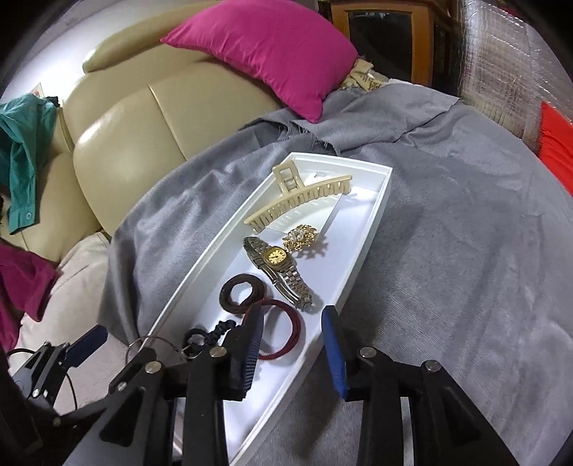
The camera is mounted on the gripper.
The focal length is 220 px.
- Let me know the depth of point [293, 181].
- 24.6 centimeters
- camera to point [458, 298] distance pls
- 16.7 centimeters
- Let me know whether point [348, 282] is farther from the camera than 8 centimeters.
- yes
